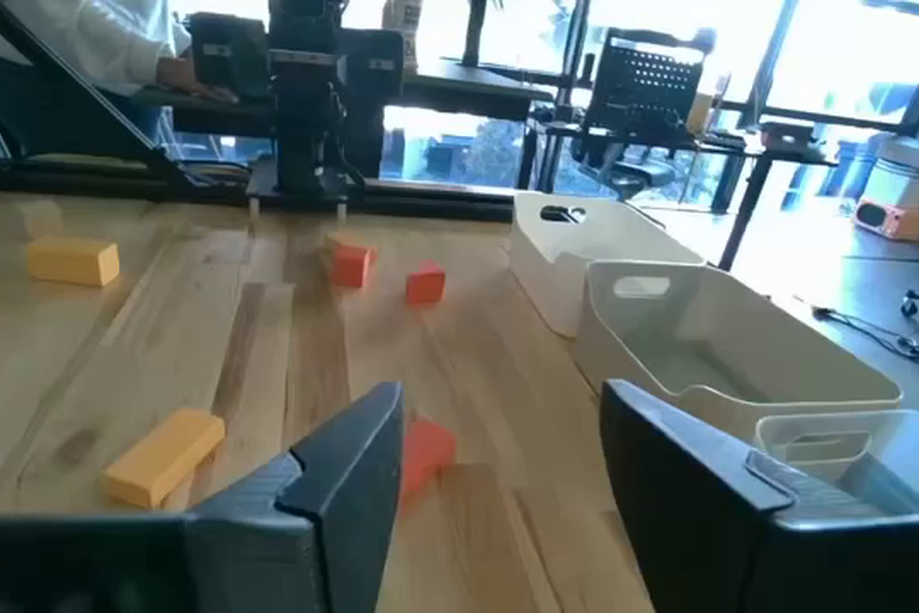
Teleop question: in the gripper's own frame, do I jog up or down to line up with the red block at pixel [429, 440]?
down
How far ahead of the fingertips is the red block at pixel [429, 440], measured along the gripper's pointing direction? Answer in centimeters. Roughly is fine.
~19 centimeters
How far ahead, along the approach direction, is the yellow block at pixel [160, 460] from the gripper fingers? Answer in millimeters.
~145 millimeters
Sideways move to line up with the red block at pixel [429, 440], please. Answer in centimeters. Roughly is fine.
left: 3 centimeters
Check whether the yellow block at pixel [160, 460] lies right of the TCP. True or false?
false
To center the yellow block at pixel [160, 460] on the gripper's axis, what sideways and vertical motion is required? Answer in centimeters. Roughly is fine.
left: 17 centimeters / down: 12 centimeters
